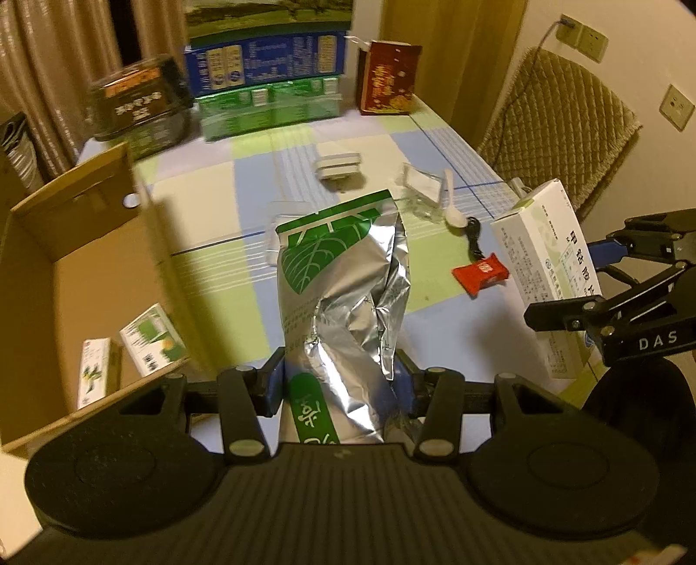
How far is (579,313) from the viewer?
0.470 ft

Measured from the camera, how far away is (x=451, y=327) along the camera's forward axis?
0.358 m

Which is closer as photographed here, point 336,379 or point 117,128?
point 336,379

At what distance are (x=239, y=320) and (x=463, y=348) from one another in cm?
25.2

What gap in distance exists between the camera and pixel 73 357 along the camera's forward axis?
0.291 metres

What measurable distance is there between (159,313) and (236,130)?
14.84 inches

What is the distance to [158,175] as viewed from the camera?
47.2cm

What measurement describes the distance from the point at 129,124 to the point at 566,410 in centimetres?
61.9

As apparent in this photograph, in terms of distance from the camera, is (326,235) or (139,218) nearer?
(326,235)

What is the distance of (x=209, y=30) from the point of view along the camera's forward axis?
358 millimetres

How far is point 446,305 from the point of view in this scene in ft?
1.227

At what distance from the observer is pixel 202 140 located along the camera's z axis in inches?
20.75

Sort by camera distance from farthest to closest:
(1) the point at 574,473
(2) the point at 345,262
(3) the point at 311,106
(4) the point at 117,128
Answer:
1. (3) the point at 311,106
2. (4) the point at 117,128
3. (2) the point at 345,262
4. (1) the point at 574,473

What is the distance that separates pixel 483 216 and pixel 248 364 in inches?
15.46

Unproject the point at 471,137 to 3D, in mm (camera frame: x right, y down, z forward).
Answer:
(463, -509, 1038)

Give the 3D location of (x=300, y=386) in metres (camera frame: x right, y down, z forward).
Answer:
(-0.017, 0.044, 0.125)

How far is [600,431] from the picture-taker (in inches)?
2.04

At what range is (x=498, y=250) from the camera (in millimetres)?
429

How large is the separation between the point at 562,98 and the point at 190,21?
0.894m

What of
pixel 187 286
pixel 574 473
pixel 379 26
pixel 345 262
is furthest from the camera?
pixel 379 26

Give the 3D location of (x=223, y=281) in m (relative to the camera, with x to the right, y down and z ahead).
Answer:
(-0.144, 0.005, 0.373)

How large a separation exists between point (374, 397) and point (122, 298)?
36.9cm
